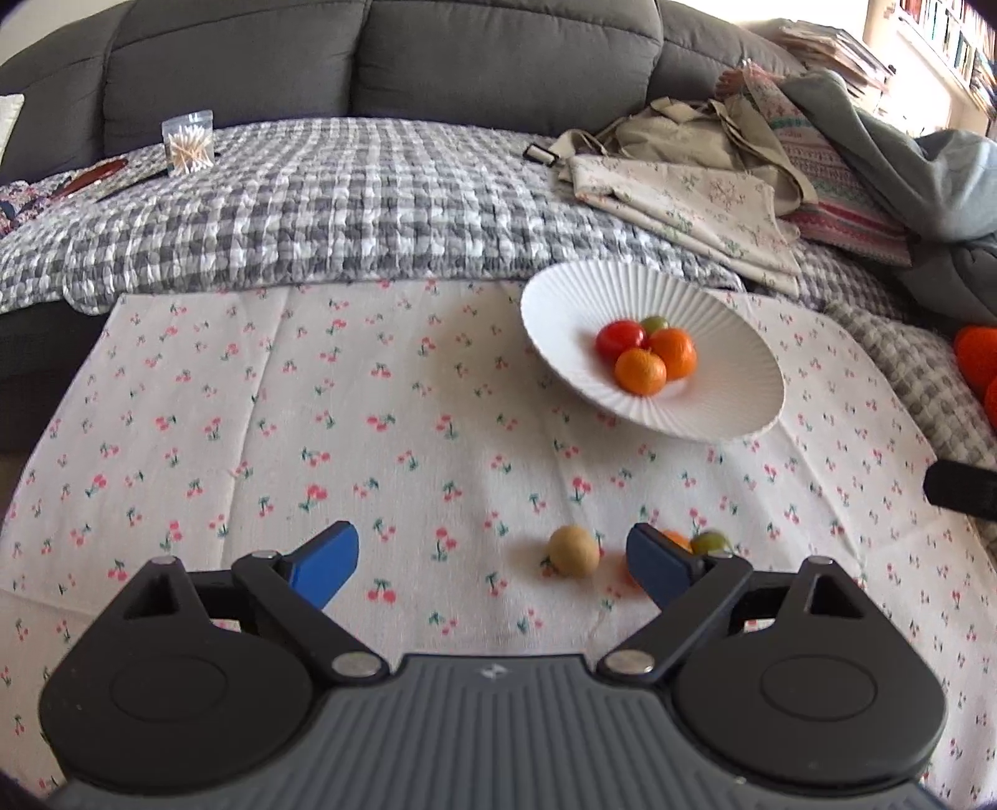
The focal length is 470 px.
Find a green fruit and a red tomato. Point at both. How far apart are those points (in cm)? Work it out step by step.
Green fruit: pixel (656, 324), depth ≈ 35.7 cm
Red tomato: pixel (619, 338), depth ≈ 33.5 cm
Gap across the image ≈ 4.2 cm
Depth gap = 35.7 - 33.5 = 2.2 cm
Total distance = √(gap across the image² + depth gap²) = √(4.2² + 2.2²) = 4.7 cm
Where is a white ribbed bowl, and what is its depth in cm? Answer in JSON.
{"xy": [736, 399], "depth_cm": 31.7}
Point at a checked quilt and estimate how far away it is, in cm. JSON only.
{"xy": [349, 200], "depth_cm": 39.2}
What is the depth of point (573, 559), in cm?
22.2
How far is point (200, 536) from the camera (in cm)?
21.3
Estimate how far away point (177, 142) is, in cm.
40.6
